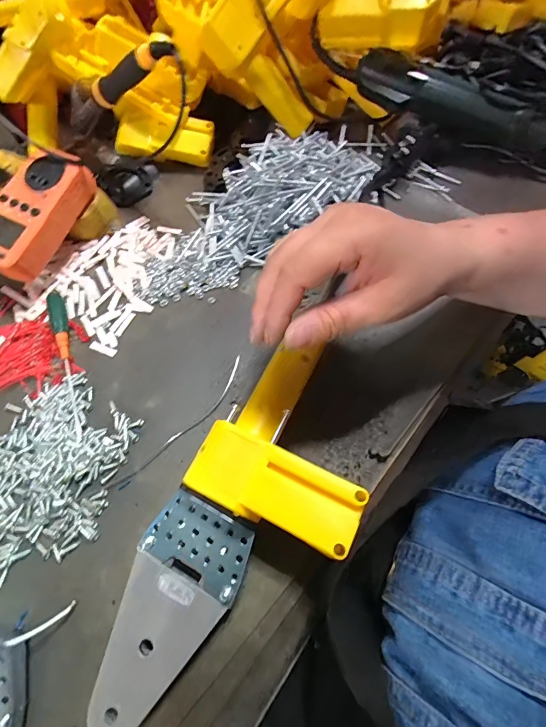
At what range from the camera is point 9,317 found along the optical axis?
0.36 meters

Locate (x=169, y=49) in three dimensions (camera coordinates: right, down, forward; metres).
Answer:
(-0.080, -0.240, 0.275)

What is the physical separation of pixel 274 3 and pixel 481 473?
456 mm

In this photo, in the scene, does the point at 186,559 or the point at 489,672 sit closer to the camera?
the point at 489,672

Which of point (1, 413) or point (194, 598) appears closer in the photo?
point (194, 598)

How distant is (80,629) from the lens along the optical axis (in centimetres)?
24.4

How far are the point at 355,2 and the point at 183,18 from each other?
6.80 inches

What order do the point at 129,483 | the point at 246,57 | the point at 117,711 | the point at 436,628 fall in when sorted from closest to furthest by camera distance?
the point at 436,628 < the point at 117,711 < the point at 129,483 < the point at 246,57

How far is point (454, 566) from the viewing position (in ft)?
0.65

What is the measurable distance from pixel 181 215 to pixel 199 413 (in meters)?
0.24

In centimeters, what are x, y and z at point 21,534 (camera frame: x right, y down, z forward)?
(-18.7, 12.7, 26.4)

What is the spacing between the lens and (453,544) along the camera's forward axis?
207mm

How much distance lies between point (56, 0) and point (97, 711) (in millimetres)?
600

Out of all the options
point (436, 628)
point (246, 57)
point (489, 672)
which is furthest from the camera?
point (246, 57)

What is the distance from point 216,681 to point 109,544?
0.367 ft

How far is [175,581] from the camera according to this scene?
0.759 feet

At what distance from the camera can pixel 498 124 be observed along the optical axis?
41.7 centimetres

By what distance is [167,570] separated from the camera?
23.3 cm

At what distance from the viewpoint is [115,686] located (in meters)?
0.21

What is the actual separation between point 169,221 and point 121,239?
5.9 cm

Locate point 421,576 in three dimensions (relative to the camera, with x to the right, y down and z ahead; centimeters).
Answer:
(8.1, 11.7, 20.6)

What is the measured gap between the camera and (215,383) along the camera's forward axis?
12.35 inches

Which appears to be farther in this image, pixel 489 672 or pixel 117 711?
pixel 117 711
